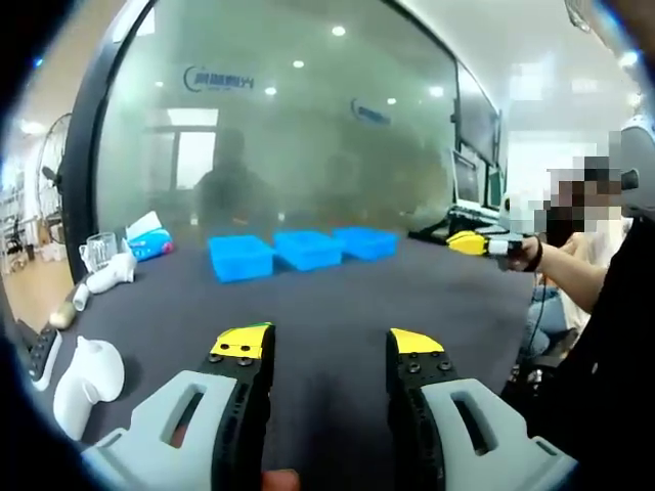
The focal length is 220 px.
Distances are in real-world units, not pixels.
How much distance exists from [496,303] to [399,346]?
36.9 cm

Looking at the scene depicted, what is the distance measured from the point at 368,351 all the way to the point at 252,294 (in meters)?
0.213

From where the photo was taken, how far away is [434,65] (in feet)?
3.287

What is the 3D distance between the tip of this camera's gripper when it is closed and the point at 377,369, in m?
0.117

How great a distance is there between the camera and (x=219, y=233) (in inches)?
23.91

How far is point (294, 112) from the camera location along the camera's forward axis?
0.644 meters

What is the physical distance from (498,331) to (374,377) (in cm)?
21.0

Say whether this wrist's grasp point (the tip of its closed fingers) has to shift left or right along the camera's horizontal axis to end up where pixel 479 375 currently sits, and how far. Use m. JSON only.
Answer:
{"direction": "right", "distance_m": 0.159}

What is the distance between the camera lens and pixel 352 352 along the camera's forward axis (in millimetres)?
219

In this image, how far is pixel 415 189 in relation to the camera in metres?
1.086

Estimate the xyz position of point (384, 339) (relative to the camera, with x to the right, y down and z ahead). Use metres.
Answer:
(0.062, 0.124, 0.244)

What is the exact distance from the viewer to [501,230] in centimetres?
30.1

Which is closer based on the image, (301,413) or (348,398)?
(301,413)

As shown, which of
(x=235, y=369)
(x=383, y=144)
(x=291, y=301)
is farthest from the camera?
(x=383, y=144)

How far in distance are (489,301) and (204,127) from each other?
0.835m

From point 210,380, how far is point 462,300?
40.2 centimetres

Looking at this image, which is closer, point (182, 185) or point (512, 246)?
point (512, 246)

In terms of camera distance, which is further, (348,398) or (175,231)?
(175,231)

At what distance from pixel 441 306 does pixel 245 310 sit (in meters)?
0.311

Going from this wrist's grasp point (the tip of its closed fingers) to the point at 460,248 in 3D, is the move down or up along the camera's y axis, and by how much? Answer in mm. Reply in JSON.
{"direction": "up", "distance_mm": 37}

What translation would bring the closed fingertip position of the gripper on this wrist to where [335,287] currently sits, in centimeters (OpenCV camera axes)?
(0.4, 3.7, 26.2)

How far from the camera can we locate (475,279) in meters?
0.430

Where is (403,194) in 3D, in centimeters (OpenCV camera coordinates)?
(34.9, -22.4, 103.9)

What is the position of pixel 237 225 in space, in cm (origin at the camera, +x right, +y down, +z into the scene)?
(-30.3, -4.4, 63.7)

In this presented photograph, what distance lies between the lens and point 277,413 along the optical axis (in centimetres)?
13.1

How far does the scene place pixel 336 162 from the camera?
30.92 inches

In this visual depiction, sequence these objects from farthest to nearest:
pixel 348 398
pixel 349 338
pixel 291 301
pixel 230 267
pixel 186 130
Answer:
pixel 186 130, pixel 230 267, pixel 291 301, pixel 349 338, pixel 348 398
